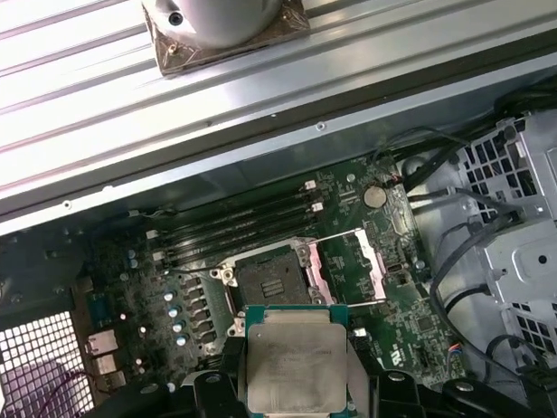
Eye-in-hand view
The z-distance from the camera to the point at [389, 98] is 18.7 cm.
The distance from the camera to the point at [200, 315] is 31.9 cm.
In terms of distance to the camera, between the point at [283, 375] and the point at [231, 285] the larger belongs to the point at [231, 285].
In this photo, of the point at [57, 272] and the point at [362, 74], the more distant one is the point at [362, 74].
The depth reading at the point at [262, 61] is 37.1 cm.
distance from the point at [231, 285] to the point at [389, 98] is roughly 21.2 cm
